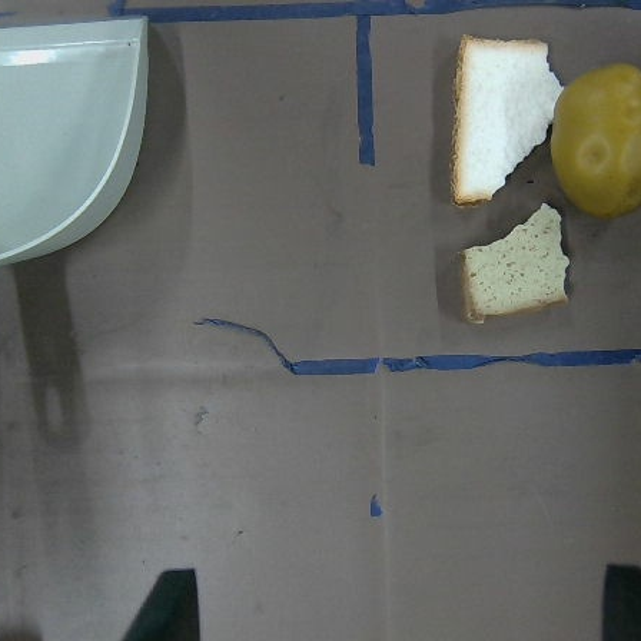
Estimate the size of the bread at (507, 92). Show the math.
Physical span ≈ 9.1 cm
Edges: (504, 182), (510, 41)
Span in the image = √((510 − 504)² + (182 − 41)²) = 141 px
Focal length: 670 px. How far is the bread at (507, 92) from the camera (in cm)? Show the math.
Depth = focal length × physical span / span in the image = 670 × 9.1 / 141 = 43.2 cm
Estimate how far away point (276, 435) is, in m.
0.448
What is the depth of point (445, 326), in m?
0.448
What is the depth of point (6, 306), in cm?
44.5
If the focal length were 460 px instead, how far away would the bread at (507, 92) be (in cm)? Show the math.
Depth = focal length × physical span / span in the image = 460 × 9.1 / 141 = 29.7 cm
